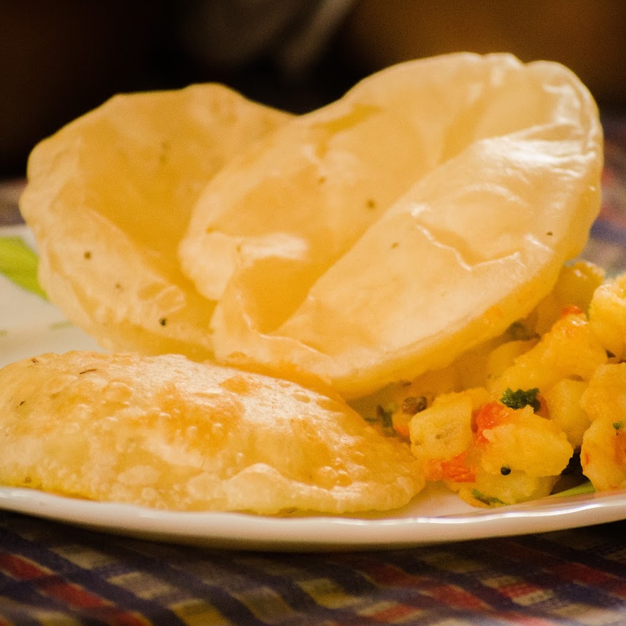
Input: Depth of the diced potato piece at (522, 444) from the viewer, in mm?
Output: 422 mm
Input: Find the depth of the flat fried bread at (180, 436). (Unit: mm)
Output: 408 mm
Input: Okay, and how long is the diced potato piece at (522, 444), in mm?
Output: 26 mm
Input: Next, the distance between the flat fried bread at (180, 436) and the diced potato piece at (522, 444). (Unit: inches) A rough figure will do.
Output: 4 in
